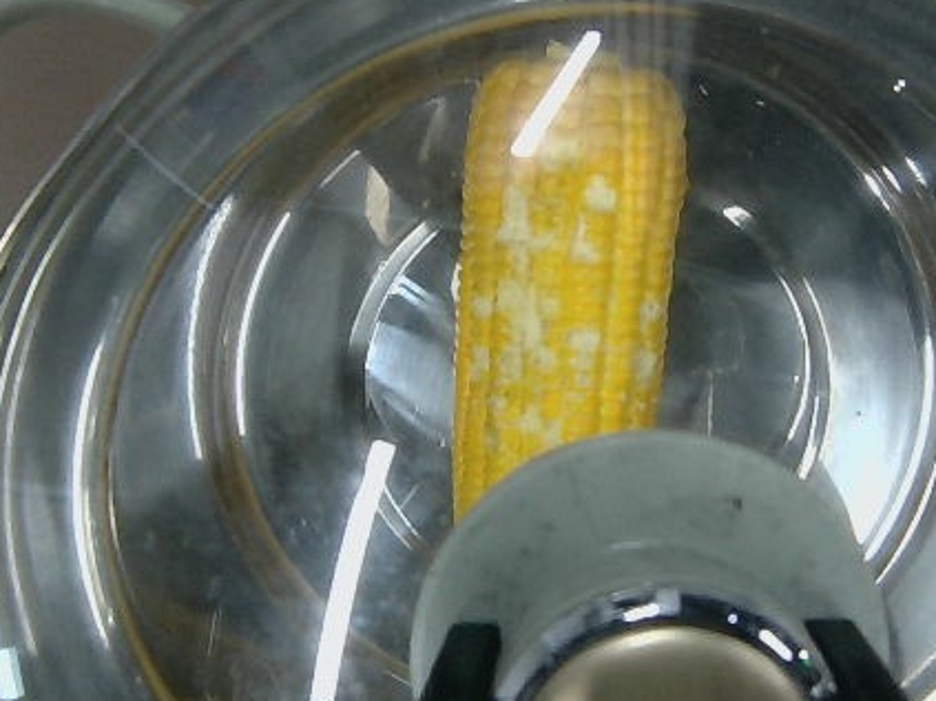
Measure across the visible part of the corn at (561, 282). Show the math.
Real size ≈ 4.8 cm
Edges: (461, 277), (668, 288)
Size in pixels = √((668 − 461)² + (288 − 277)²) = 207 px
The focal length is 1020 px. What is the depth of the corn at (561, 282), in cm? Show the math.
Depth = focal length × real size ÷ size in pixels = 1020 × 4.8 ÷ 207 = 23.7 cm
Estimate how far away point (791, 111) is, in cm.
24.8
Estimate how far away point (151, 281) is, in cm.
20.4
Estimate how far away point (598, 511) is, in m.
0.15
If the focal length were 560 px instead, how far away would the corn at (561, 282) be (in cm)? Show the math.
Depth = focal length × real size ÷ size in pixels = 560 × 4.8 ÷ 207 = 13.0 cm
